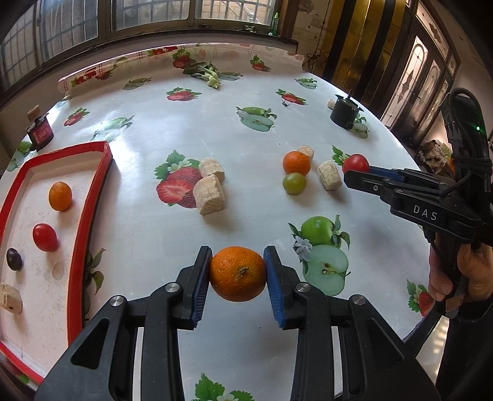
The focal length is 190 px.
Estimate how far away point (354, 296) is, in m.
0.064
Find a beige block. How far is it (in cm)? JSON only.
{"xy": [208, 191], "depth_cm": 17.5}
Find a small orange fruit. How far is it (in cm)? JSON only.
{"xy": [238, 274], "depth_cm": 9.7}
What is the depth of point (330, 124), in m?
0.358
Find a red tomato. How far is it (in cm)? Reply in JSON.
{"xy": [356, 162], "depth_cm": 16.4}
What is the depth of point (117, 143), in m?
0.242
